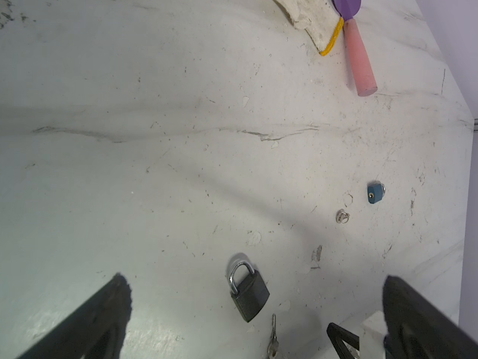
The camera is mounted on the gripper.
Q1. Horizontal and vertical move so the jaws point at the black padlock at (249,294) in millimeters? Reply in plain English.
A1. 8 mm to the left and 129 mm down in the gripper's frame.

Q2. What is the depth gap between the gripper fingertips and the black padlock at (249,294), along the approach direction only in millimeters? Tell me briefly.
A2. Roughly 91 mm.

